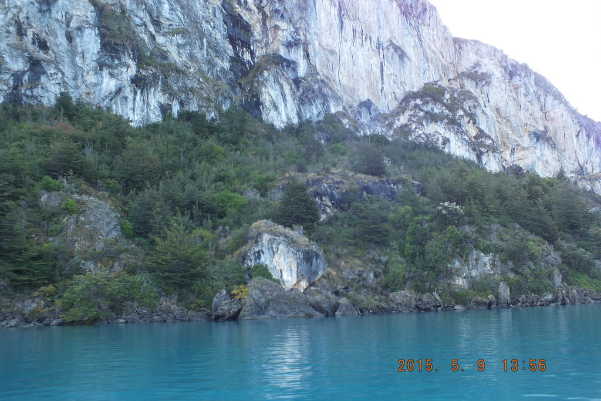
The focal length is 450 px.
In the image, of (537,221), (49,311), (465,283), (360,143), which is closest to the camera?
(49,311)

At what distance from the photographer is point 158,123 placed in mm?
61188

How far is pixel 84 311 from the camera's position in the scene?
102 ft

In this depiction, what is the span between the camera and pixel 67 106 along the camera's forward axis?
55469 millimetres

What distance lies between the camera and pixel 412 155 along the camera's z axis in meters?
75.5

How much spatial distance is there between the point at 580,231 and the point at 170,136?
2079 inches

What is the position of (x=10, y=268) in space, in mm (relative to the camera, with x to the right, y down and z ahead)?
(-21223, 4989, 32656)

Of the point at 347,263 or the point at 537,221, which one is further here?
the point at 537,221

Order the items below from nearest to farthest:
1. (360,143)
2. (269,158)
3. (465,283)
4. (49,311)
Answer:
(49,311), (465,283), (269,158), (360,143)

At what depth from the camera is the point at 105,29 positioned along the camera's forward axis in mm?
62688

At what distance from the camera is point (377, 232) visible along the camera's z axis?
46.4 meters

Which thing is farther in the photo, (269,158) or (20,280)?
(269,158)

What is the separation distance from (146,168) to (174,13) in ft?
117

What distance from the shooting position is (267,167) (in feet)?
194

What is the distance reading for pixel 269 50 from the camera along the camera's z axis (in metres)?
77.8

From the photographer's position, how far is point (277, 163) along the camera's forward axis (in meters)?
59.8

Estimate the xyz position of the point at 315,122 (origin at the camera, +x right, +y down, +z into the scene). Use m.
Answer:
(2.66, -13.88, 79.25)

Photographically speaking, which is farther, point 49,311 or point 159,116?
point 159,116

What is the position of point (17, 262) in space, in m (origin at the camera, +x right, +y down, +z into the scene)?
(-21.04, 4.63, 33.19)

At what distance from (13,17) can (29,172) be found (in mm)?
28667

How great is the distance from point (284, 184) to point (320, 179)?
4.39 meters

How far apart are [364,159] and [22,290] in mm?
42222

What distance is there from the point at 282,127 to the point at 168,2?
88.6ft
